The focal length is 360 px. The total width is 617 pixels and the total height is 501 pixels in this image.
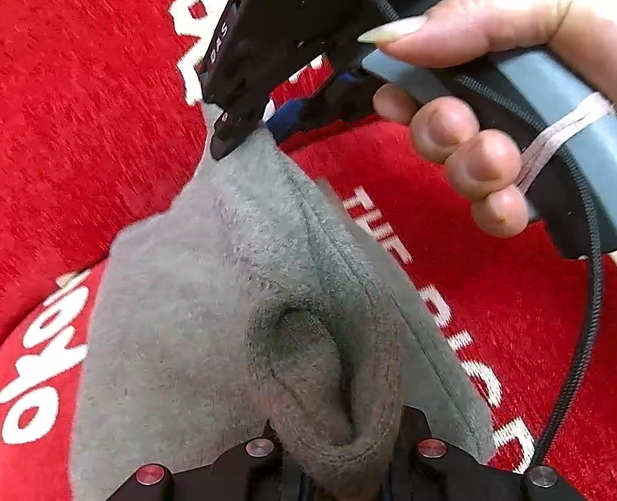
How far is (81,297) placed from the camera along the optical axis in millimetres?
349

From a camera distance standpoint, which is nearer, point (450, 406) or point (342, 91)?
point (450, 406)

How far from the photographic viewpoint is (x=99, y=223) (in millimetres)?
351

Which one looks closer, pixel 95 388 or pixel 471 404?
pixel 471 404

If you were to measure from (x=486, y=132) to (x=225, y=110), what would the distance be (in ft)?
0.41

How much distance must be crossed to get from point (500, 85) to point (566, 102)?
0.78 inches

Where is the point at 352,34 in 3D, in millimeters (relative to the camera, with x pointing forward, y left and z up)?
(113, -13, 79)

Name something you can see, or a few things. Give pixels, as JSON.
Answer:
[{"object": "grey garment", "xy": [182, 331]}]

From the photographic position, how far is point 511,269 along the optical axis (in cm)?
19.7

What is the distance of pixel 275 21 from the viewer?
0.11 metres

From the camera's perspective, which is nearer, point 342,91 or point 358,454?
point 358,454

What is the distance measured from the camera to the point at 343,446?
0.07m

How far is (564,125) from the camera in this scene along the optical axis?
72 millimetres

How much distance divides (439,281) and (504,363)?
66mm

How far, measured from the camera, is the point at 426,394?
0.14 m

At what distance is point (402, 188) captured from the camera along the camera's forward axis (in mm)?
288

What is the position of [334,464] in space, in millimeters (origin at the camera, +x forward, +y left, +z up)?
(69, -5, -47)

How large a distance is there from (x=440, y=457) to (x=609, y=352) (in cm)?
15.1
